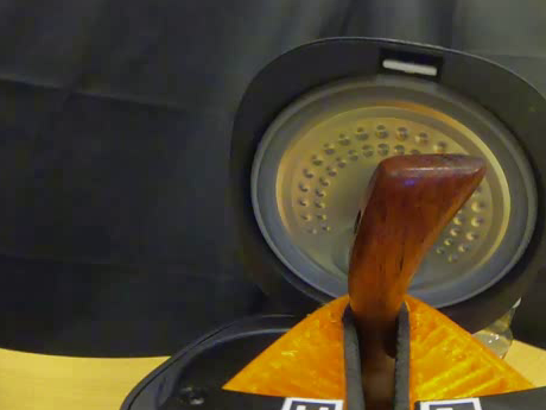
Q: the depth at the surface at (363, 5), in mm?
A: 815 millimetres
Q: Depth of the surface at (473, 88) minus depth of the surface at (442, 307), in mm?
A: -90 millimetres
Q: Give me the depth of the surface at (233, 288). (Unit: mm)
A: 917 millimetres
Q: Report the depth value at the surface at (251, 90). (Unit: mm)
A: 239 millimetres
